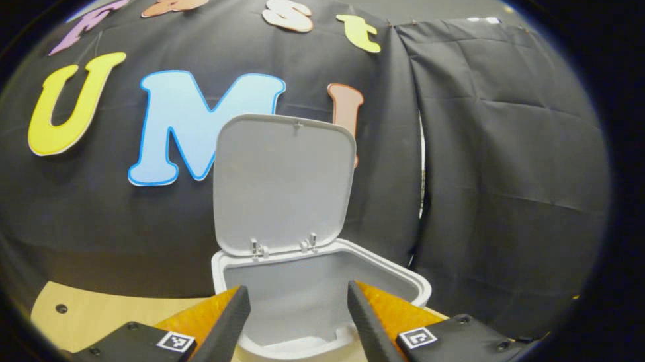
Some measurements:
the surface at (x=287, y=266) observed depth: 28.3 centimeters
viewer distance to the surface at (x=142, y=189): 36.3 centimeters
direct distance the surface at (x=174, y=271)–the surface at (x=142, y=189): 26.9 centimeters
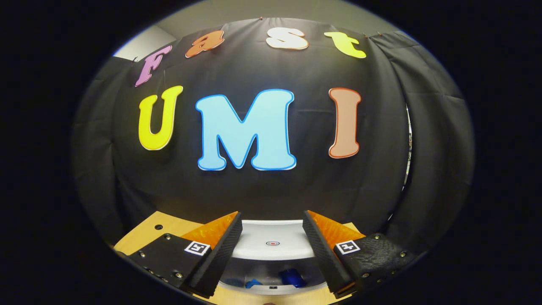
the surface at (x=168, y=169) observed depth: 45.3 centimeters
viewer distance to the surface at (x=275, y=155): 42.4 centimeters
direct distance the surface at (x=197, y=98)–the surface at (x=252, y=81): 21.6 centimeters
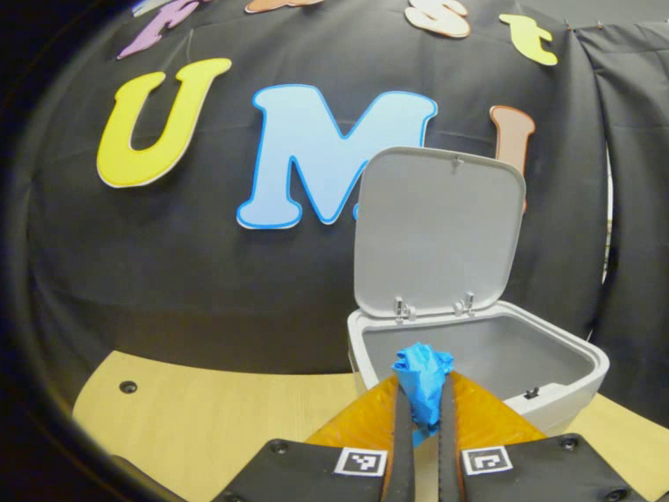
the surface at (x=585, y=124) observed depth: 55.8 centimeters
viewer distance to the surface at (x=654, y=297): 35.9 centimeters
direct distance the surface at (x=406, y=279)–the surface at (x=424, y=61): 61.3 centimeters
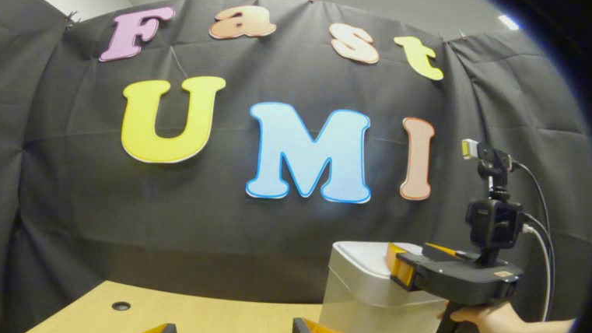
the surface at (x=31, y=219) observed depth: 47.3 centimeters
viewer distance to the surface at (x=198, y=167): 66.3 centimeters
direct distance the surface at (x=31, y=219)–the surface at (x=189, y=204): 62.2 centimeters
